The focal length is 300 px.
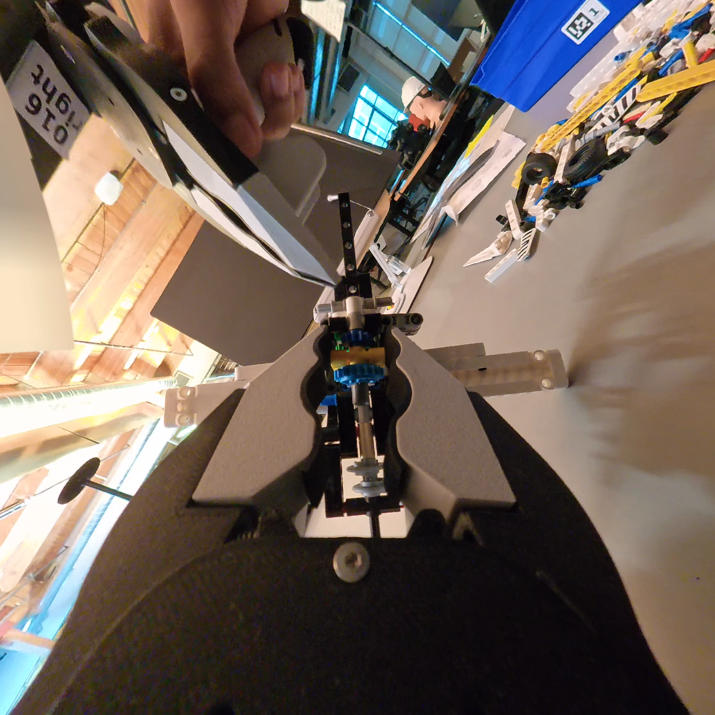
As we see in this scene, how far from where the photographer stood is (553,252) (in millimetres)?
246

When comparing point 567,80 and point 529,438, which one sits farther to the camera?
point 567,80

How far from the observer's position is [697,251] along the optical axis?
0.475 ft

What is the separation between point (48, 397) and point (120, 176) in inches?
89.93

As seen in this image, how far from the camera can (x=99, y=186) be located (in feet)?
8.948

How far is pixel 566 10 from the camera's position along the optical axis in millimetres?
356

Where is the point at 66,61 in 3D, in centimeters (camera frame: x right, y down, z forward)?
(-13.4, -13.6, 13.8)

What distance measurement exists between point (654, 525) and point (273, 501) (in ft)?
0.457

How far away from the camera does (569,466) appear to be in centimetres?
14.9

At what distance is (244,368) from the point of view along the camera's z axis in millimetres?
180

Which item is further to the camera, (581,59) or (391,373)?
(581,59)

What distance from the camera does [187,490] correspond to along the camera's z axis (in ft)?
0.214

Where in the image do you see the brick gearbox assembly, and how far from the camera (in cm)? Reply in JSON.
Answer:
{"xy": [358, 367], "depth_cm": 12.6}

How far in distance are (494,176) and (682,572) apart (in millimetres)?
502

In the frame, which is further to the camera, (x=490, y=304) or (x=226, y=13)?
(x=490, y=304)

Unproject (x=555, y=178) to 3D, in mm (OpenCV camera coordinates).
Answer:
(183, -166, 278)

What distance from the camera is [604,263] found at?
0.192 metres

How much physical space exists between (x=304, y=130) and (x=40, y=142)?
1.782 feet
